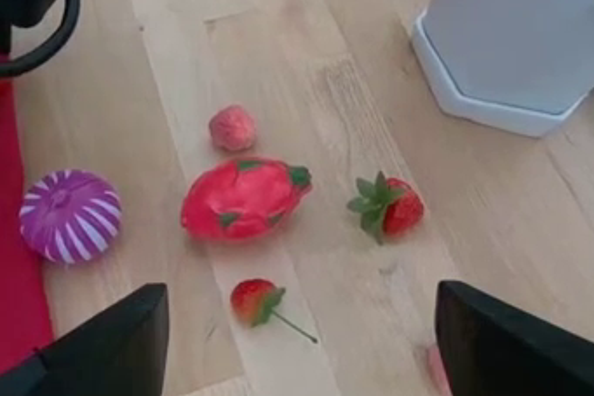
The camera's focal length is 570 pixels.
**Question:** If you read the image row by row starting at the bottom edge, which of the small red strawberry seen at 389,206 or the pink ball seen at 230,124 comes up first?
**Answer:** the small red strawberry

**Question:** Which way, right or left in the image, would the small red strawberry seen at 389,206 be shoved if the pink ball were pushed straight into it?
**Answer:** right

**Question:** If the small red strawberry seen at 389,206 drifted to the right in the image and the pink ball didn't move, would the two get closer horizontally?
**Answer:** no

